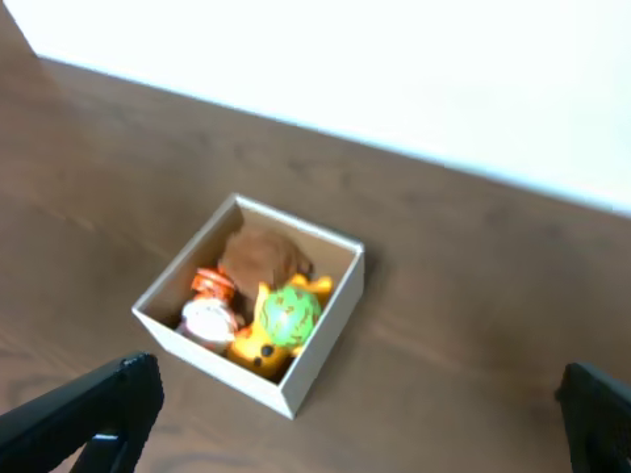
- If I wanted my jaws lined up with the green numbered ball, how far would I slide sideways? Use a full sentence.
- Taken left-right from the claw, the green numbered ball is located 67 millimetres to the left.
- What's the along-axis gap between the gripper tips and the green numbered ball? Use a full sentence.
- The gripper's remaining advance to be level with the green numbered ball is 284 millimetres.
